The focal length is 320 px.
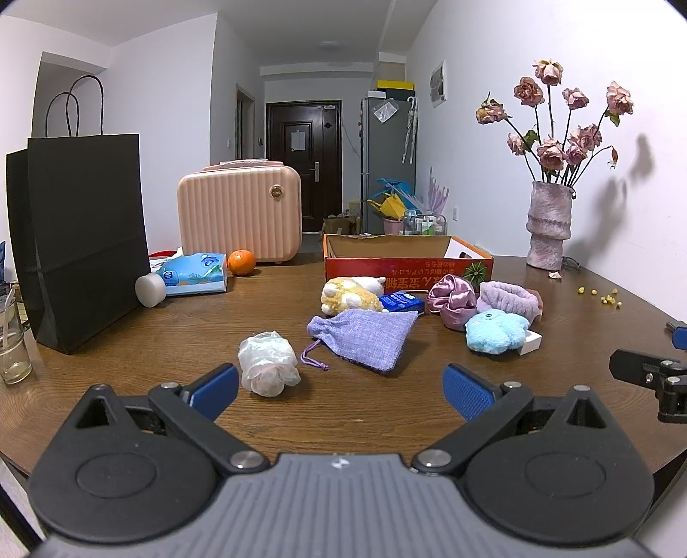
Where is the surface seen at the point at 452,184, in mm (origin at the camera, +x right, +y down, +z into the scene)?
(788, -728, 2113)

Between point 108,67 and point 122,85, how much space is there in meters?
0.393

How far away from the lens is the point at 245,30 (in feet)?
8.696

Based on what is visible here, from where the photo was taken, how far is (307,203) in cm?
501.8

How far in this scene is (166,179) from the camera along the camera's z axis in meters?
2.650

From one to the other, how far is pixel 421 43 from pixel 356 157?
2.425 m

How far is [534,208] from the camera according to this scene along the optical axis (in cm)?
75.1

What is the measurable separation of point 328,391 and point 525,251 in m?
1.238

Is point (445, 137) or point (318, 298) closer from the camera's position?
point (318, 298)

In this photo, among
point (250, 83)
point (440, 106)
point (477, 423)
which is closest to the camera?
point (477, 423)

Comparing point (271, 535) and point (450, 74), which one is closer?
point (271, 535)

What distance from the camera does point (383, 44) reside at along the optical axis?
9.703 ft

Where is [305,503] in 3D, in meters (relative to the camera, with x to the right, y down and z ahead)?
(-0.006, 0.038, 0.047)

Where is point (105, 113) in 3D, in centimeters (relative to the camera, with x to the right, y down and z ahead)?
(-249.8, -183.7, 232.9)

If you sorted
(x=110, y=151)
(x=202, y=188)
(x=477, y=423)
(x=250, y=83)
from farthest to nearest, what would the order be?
(x=250, y=83) > (x=202, y=188) > (x=110, y=151) > (x=477, y=423)

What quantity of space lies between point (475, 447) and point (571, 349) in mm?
449

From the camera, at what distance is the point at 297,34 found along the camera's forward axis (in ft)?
9.591

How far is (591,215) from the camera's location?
768 mm

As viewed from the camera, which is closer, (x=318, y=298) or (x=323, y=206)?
(x=318, y=298)

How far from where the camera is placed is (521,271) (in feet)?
2.439

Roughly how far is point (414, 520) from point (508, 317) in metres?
0.413

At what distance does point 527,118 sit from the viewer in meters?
1.077

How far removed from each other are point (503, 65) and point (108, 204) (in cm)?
169.2
